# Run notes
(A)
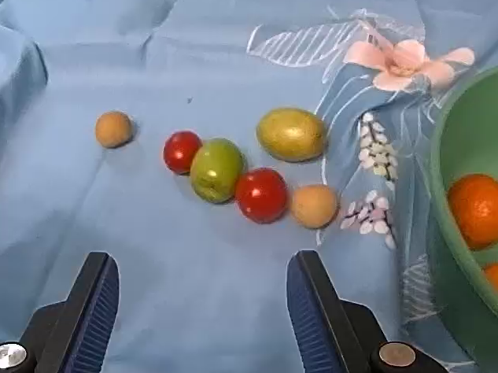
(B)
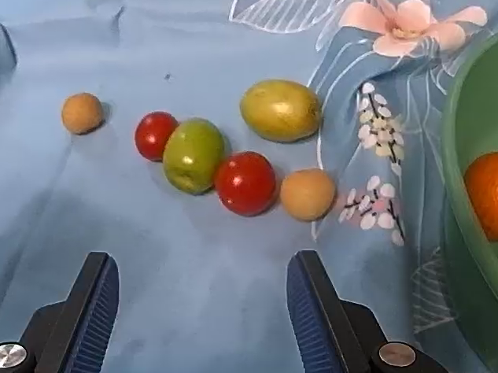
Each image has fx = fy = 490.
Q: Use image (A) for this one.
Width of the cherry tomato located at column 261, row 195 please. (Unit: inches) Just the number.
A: 1.2
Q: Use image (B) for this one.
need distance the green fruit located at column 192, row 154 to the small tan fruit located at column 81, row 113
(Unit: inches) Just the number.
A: 3.5
